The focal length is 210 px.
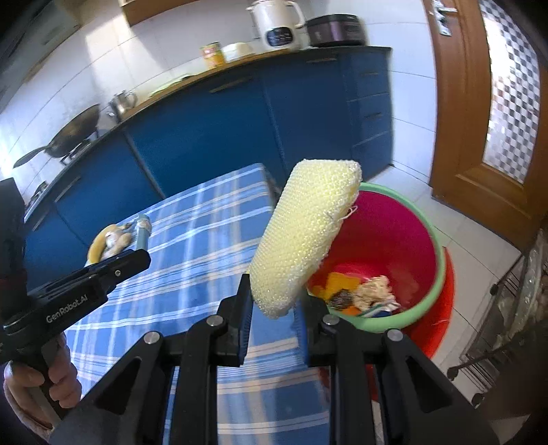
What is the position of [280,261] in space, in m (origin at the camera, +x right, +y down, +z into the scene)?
(0.004, 0.016, 0.096)

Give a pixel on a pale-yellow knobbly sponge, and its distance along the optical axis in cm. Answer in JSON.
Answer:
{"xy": [304, 236], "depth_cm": 8.9}

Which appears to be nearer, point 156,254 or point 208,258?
point 208,258

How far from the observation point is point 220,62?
585mm

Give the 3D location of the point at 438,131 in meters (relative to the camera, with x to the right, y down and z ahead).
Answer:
(0.781, -0.446, 0.683)

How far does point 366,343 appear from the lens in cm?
6.6

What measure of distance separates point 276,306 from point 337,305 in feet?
1.173

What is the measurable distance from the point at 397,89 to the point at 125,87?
4.737ft

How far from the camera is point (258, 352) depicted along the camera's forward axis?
0.622ft

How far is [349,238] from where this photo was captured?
1.391 ft

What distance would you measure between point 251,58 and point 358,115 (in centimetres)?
59.2

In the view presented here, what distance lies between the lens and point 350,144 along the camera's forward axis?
933 mm

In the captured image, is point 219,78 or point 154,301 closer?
point 154,301

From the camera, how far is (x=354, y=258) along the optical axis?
0.474 metres

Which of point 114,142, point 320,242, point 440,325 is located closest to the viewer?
point 320,242

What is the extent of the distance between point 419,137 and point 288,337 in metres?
1.238

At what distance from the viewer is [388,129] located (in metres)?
1.007

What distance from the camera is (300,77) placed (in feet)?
2.089
